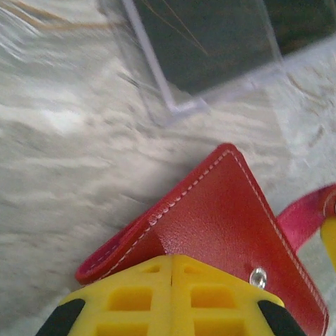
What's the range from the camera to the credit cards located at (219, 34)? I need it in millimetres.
~90 mm

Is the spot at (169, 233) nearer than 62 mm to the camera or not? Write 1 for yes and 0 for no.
0

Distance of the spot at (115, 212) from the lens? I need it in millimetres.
~97 mm

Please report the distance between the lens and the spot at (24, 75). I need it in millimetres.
~83 mm

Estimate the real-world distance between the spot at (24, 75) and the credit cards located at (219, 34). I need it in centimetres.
~6.3 cm

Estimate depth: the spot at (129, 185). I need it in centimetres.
~10.1 cm

